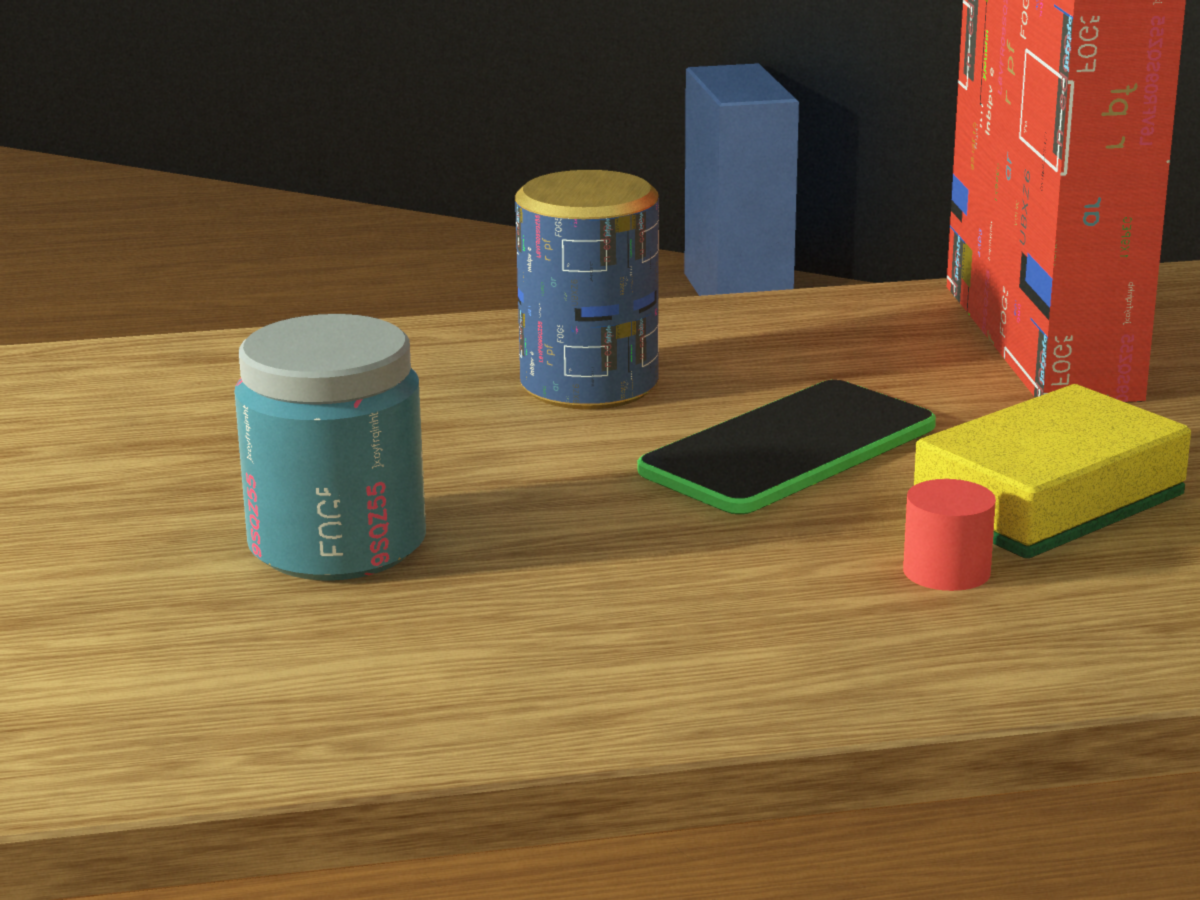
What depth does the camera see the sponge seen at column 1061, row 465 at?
About 968 mm
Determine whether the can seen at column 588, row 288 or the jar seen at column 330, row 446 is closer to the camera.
The jar
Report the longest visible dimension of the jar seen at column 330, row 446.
About 119 mm
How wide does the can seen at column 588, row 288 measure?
About 72 mm
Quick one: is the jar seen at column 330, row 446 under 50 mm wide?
No
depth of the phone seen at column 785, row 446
About 1056 mm
